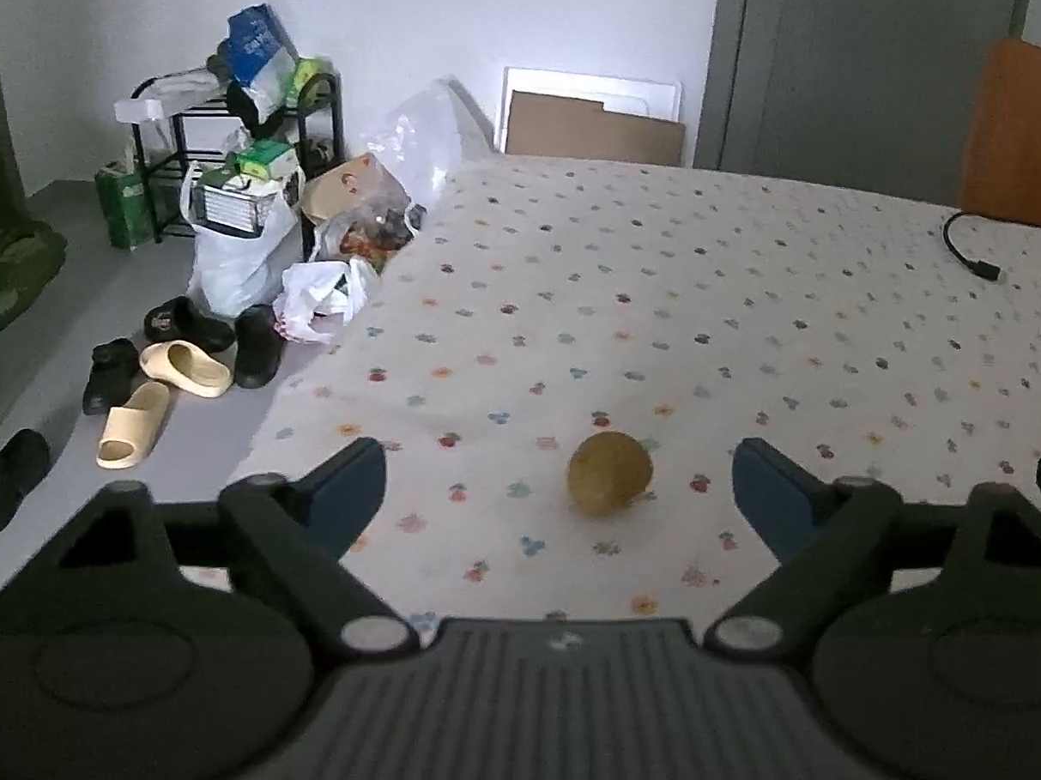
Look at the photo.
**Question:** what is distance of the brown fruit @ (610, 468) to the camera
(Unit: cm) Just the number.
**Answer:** 19.2

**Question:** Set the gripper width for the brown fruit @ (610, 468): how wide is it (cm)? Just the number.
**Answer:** 2.8

